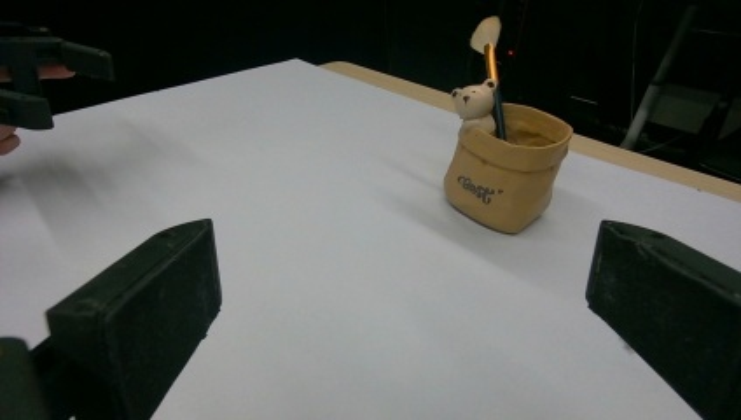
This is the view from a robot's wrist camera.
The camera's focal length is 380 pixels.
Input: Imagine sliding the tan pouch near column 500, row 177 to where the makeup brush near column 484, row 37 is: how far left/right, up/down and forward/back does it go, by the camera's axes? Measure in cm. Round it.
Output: 0 left / 11 up / 3 forward
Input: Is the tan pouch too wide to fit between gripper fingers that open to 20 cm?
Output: No.
